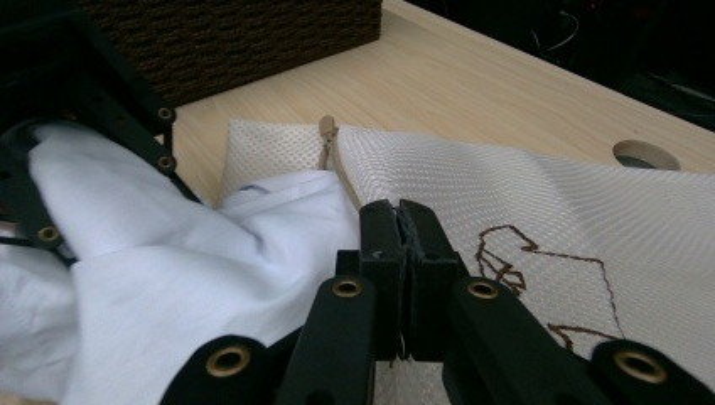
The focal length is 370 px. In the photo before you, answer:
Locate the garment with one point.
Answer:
(194,253)

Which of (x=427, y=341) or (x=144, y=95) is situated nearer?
(x=427, y=341)

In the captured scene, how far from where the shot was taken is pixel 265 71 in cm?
39.7

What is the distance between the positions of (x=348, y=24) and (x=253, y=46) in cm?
11.8

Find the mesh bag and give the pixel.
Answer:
(521,194)

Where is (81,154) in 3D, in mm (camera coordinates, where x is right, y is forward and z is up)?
(-104, 137, 18)

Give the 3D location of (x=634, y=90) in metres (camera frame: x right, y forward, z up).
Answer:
(1.174, 1.536, 0.473)

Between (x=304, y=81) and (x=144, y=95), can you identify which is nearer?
(x=144, y=95)

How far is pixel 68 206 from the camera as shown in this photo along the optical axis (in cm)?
11.3

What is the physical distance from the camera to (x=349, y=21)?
0.42m

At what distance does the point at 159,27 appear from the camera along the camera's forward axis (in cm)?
31.6

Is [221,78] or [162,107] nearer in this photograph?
[162,107]

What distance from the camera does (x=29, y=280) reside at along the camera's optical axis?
0.406ft

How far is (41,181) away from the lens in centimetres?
12.8

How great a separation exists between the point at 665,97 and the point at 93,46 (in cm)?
198.1

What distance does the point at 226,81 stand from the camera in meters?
0.38

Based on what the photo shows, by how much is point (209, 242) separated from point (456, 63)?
15.17 inches

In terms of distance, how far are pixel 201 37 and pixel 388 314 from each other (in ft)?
1.16

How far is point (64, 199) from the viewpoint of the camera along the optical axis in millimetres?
121
